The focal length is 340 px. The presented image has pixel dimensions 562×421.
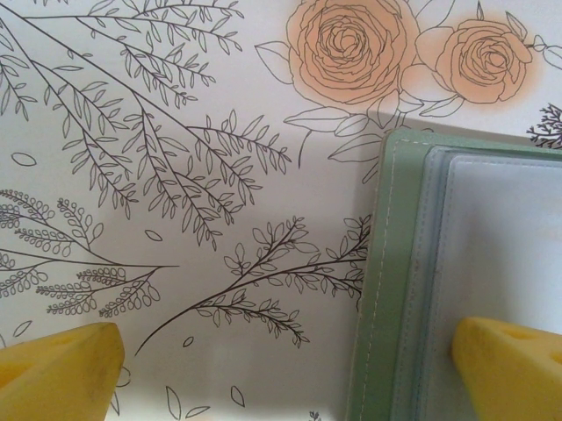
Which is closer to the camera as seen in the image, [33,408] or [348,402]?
[33,408]

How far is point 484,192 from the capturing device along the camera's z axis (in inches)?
3.62

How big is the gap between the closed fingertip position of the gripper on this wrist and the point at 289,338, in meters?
0.010

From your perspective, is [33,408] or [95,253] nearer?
[33,408]

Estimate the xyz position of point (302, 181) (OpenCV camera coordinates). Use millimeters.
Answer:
(6, -9, 104)

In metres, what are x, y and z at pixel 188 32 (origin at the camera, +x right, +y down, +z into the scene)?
(-0.030, -0.055, 0.106)

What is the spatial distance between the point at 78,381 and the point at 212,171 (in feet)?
0.204

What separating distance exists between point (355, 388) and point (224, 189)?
70mm

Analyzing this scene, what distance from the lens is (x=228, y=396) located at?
10.3 centimetres

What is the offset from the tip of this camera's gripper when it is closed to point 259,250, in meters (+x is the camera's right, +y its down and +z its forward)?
(-0.009, -0.022, 0.010)

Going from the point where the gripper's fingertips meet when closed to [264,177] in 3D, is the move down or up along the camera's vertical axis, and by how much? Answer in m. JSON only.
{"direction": "up", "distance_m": 0.044}

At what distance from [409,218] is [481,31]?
6.3cm

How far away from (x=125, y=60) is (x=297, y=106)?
5.6 cm

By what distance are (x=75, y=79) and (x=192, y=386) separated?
0.102m

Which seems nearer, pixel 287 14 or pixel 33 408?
pixel 33 408

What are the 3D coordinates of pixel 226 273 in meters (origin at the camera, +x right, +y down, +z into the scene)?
(-0.017, 0.019, 0.104)

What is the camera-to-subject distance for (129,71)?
4.16 inches

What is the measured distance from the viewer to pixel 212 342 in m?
0.103

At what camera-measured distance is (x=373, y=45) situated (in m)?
0.104

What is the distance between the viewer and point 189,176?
105 millimetres

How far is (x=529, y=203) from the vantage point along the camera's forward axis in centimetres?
9.1

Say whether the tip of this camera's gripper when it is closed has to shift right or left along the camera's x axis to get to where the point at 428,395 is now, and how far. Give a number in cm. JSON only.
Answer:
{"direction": "right", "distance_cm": 3.9}

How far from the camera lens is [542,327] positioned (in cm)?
9.7

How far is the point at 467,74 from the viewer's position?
104mm

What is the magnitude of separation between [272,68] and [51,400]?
0.098m
